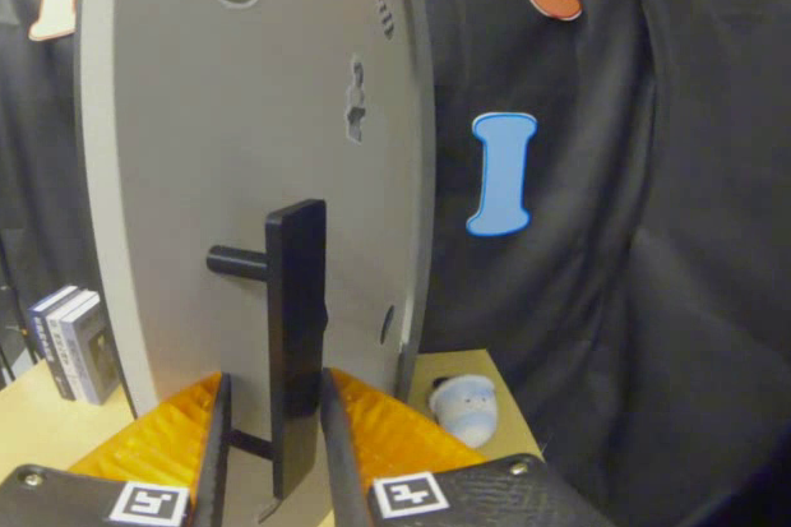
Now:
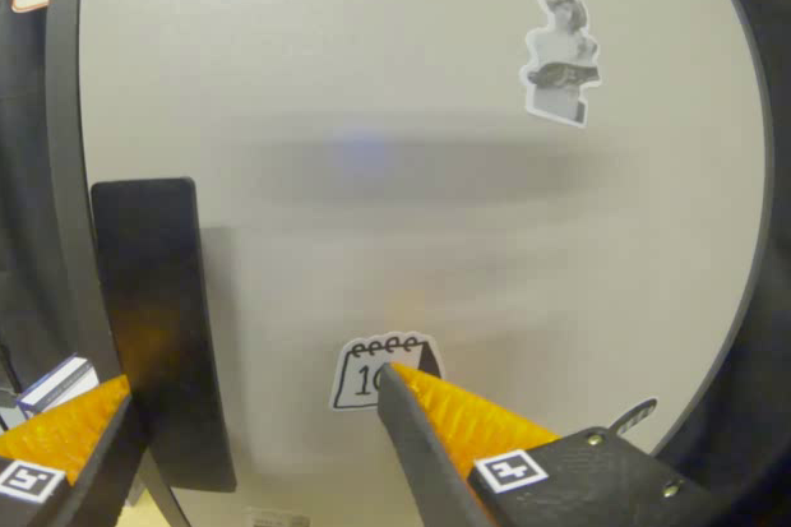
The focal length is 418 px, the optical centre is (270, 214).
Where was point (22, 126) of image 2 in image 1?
[37, 121]
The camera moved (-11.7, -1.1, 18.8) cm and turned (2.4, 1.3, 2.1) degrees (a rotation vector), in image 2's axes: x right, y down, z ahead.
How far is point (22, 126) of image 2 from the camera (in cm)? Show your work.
In image 1: (37, 121)
Lens distortion: too large to triangulate
Depth by eye ≈ 60.8 cm
